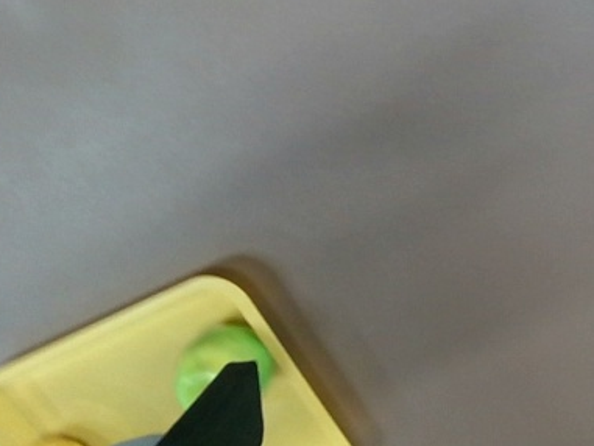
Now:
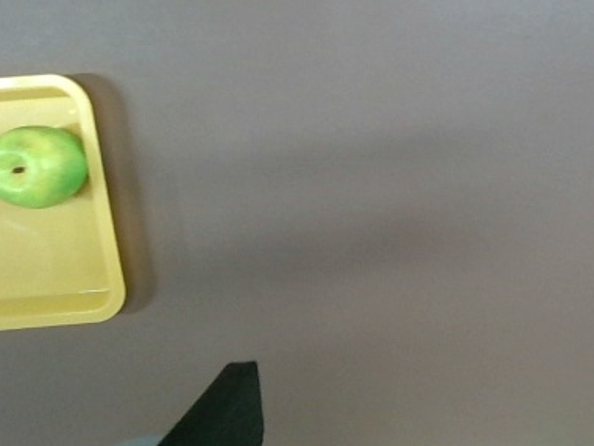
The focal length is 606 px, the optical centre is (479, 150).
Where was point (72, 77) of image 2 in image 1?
[215, 271]
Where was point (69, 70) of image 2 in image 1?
[211, 262]
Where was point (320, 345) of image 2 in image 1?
[567, 435]
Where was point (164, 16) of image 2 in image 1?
[276, 171]
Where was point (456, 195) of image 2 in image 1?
out of view
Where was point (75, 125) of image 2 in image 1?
[238, 315]
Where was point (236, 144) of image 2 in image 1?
[404, 273]
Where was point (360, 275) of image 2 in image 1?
[587, 357]
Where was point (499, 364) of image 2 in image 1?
out of view
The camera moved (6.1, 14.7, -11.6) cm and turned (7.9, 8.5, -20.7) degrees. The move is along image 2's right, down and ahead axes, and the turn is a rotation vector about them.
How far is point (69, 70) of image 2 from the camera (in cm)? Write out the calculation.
Same point in image 1: (211, 262)
Lens distortion: small
With the camera's turn undone = (211, 262) rotated by (-7.9, -8.5, 20.7) degrees = (46, 230)
Shift in y = 230 − 70 = 160 px
Pixels from centre = 230 − 150 = 80 px
Depth = (focal length × move down − pixels from centre × move ahead) ÷ shift = (606 × 14.7 − 80 × (-11.6)) ÷ 160 = (8908.2 − (-928)) ÷ 160 = 9836.2 ÷ 160 = 61.5 cm
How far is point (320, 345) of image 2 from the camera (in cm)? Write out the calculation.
Same point in image 1: (567, 435)
Lens distortion: small
With the camera's turn undone = (567, 435) rotated by (-7.9, -8.5, 20.7) degrees = (351, 542)
Shift in y = 542 − 345 = 197 px
Pixels from centre = 542 − 150 = 392 px
Depth = (focal length × move down − pixels from centre × move ahead) ÷ shift = (606 × 14.7 − 392 × (-11.6)) ÷ 197 = (8908.2 − (-4547.2)) ÷ 197 = 13455.4 ÷ 197 = 68.3 cm
